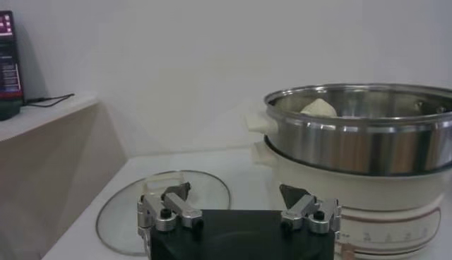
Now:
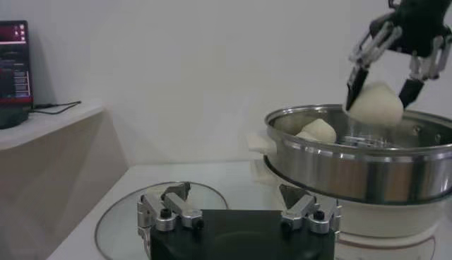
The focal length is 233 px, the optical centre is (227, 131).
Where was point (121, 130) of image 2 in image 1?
[117, 121]
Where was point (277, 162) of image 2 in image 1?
[278, 142]
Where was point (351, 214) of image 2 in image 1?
[356, 189]
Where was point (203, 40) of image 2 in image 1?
[197, 25]
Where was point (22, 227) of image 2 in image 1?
[24, 225]
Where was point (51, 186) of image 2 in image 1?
[49, 182]
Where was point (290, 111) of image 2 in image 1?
[290, 92]
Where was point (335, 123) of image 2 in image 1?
[335, 102]
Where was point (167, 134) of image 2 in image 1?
[165, 124]
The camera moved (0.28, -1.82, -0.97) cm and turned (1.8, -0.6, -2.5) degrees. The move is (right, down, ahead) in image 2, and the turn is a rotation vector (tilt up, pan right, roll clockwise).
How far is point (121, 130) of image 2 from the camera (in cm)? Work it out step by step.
Same point in image 1: (117, 121)
Lens distortion: small
With the camera's turn undone = (117, 121) rotated by (-1.8, 0.6, 2.5) degrees = (120, 124)
Shift in y = 124 − 130 = -6 px, too small to triangulate
Depth ≈ 76.4 cm
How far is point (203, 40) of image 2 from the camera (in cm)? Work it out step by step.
Same point in image 1: (197, 25)
Lens distortion: small
With the camera's turn undone = (197, 25) rotated by (-1.8, 0.6, 2.5) degrees = (204, 33)
Shift in y = 33 − 40 = -7 px, too small to triangulate
Depth ≈ 67.4 cm
